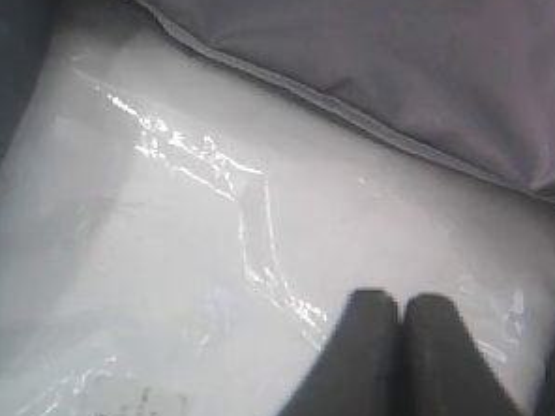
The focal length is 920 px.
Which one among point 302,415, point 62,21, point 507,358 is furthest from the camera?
point 62,21

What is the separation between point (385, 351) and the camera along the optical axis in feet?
0.33

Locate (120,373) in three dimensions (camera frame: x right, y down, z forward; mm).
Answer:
(-50, 53, 318)

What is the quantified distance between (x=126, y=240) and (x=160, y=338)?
38mm

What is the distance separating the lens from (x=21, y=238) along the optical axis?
341mm

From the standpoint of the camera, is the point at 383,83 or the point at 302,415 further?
the point at 383,83

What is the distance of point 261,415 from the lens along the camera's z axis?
1.018 feet

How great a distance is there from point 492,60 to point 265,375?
139 millimetres

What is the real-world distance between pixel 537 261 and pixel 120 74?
175 mm

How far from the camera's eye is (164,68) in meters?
0.37

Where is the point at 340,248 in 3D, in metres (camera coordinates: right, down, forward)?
(0.022, 0.014, 0.334)

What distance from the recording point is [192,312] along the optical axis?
327 mm

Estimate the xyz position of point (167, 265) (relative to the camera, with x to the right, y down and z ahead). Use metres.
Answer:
(-0.038, 0.019, 0.334)

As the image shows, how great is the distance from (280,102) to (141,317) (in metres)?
0.10

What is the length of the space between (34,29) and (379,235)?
0.15m

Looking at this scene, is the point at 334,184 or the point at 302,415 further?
the point at 334,184

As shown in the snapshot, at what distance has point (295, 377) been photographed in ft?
1.03

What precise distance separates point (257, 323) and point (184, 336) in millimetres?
24

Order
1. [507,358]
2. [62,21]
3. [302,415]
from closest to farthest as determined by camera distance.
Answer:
[302,415], [507,358], [62,21]

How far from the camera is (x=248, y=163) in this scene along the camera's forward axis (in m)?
0.35

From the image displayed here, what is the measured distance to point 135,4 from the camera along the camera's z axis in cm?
38.3

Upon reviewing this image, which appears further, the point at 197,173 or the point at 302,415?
the point at 197,173

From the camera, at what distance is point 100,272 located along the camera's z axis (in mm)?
334
